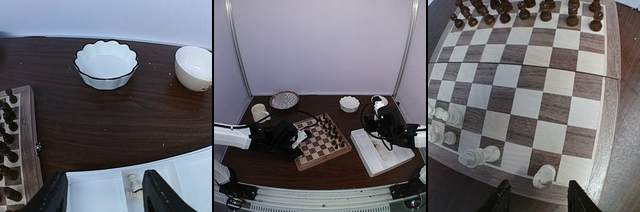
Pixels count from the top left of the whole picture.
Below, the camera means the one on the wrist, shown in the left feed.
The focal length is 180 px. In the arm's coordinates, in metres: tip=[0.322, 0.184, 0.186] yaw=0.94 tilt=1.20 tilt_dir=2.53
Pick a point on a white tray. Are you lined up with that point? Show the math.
White tray: at (204, 170)
Spot straight below the gripper: (110, 207)
Offset right in the picture ≈ 0.163 m
Offset up in the picture ≈ 0.042 m
Picture right, in the arm's axes = (cos(yaw), sin(yaw)) = (cos(0.94), sin(0.94)) = (0.590, 0.808)
Picture up, in the arm's axes = (-sin(yaw), cos(yaw)) = (-0.808, 0.590)
Move = offset right · picture right + offset up · picture up = 0.163 · (0.590, 0.808) + 0.042 · (-0.808, 0.590) = (0.062, 0.156) m
Target = tip + move = (0.322, 0.184) + (0.062, 0.156) = (0.384, 0.340) m
Length of the move = √(0.062² + 0.156²) = 0.168 m
Lined up (within 0.02 m)? 0.168 ≥ 0.02, so no
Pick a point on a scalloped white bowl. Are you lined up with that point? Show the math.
Scalloped white bowl: at (106, 64)
Spot straight below the gripper: (110, 207)
Offset right in the picture ≈ 0.000 m
Offset up in the picture ≈ 0.306 m
Picture right, in the arm's axes = (cos(yaw), sin(yaw)) = (cos(0.94), sin(0.94)) = (0.590, 0.808)
Picture up, in the arm's axes = (-sin(yaw), cos(yaw)) = (-0.808, 0.590)
Move = offset right · picture right + offset up · picture up = 0.000 · (0.590, 0.808) + 0.306 · (-0.808, 0.590) = (-0.247, 0.181) m
Target = tip + move = (0.322, 0.184) + (-0.247, 0.181) = (0.075, 0.365) m
Length of the move = √((-0.247)² + 0.181²) = 0.306 m
Lined up (within 0.02 m)? 0.306 ≥ 0.02, so no
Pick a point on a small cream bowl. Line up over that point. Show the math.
Small cream bowl: at (199, 67)
Spot straight below the gripper: (110, 207)
Offset right in the picture ≈ 0.223 m
Offset up in the picture ≈ 0.273 m
Picture right, in the arm's axes = (cos(yaw), sin(yaw)) = (cos(0.94), sin(0.94)) = (0.590, 0.808)
Picture up, in the arm's axes = (-sin(yaw), cos(yaw)) = (-0.808, 0.590)
Move = offset right · picture right + offset up · picture up = 0.223 · (0.590, 0.808) + 0.273 · (-0.808, 0.590) = (-0.089, 0.341) m
Target = tip + move = (0.322, 0.184) + (-0.089, 0.341) = (0.233, 0.525) m
Length of the move = √((-0.089)² + 0.341²) = 0.352 m
Lined up before moving (within 0.02 m)? 0.352 ≥ 0.02, so no
